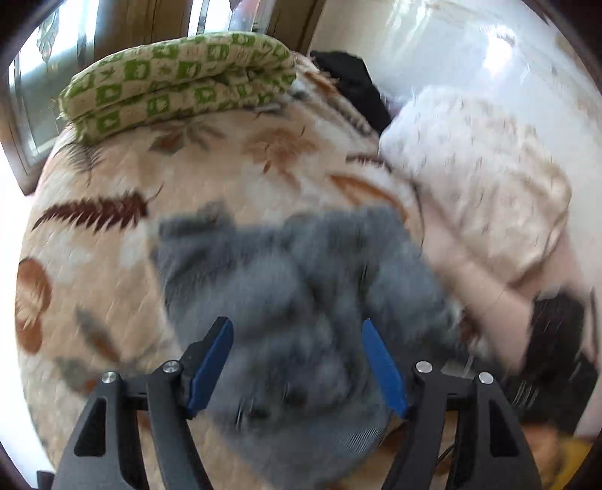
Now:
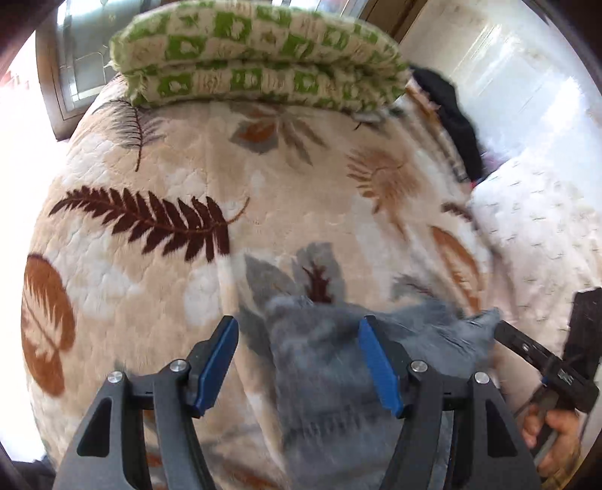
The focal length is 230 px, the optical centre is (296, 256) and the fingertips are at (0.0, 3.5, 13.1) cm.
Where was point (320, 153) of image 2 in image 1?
[218, 143]
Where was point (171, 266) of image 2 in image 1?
[111, 237]
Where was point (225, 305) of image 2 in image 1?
[145, 251]
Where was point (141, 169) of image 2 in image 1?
[91, 184]
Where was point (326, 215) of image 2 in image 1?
[221, 182]
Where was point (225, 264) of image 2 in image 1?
[145, 226]
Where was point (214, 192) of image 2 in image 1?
[138, 185]
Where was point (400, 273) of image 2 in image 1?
[291, 211]
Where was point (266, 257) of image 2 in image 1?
[174, 216]
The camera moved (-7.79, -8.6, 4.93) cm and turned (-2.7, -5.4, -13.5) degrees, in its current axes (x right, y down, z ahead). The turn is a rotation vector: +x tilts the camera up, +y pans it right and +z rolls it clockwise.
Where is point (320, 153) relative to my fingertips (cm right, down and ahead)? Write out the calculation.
Match in image 1: (218, 143)
Lens distortion: too large to triangulate
Depth by eye ≈ 27.2 cm
Right of the camera ≈ 3.0 cm
Down from the camera ≈ -13.1 cm
Offset = (right, down, depth) - fingertips = (3.0, -13.1, 27.2) - (0.0, 3.5, 13.1) = (3.0, -16.6, 14.1) cm
Would closing now pinch that exact spot? no
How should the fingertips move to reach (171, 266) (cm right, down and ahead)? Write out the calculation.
Match in image 1: (111, 237)
Lens distortion: too large to triangulate
Depth by eye ≈ 16.3 cm
Right of the camera ≈ -9.9 cm
Down from the camera ≈ 0.8 cm
Offset = (right, down, depth) - fingertips = (-9.9, 0.8, 16.3) - (0.0, 3.5, 13.1) = (-9.9, -2.7, 3.2) cm
Would closing now pinch that exact spot? no
